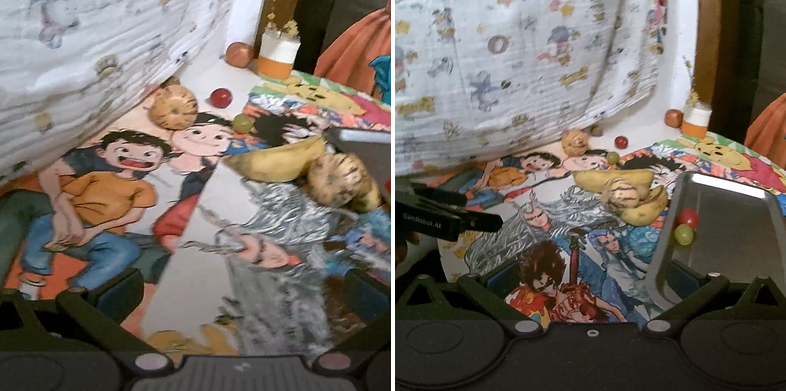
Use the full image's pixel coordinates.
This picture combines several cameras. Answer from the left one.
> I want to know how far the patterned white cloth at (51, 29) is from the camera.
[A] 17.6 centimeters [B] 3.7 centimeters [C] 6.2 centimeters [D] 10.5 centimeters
A
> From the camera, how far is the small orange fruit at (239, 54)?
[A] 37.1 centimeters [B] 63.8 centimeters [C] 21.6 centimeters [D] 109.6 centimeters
B
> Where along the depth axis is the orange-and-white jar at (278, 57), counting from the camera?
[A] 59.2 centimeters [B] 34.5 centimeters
A
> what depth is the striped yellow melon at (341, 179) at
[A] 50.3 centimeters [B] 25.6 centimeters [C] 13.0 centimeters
B
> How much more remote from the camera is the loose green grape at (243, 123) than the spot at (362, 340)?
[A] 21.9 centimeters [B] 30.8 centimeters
B
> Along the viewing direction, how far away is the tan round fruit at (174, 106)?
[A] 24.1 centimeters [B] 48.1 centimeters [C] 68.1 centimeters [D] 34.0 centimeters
D
